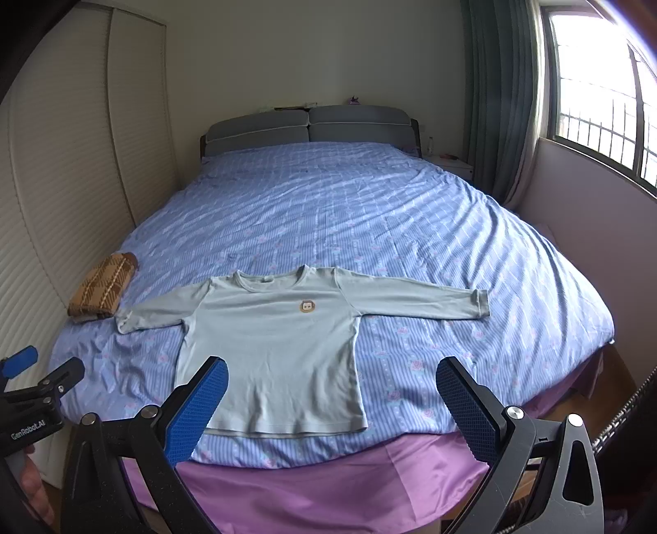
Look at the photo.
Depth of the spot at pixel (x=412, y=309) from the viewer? 19.6 inches
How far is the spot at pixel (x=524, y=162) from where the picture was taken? 50.1 inches
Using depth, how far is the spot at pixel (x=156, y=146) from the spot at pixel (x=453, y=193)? 93.0 inches
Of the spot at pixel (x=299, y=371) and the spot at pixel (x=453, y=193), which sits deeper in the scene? the spot at pixel (x=453, y=193)
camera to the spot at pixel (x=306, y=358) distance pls 16.6 inches
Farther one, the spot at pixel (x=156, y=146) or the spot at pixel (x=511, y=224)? the spot at pixel (x=156, y=146)
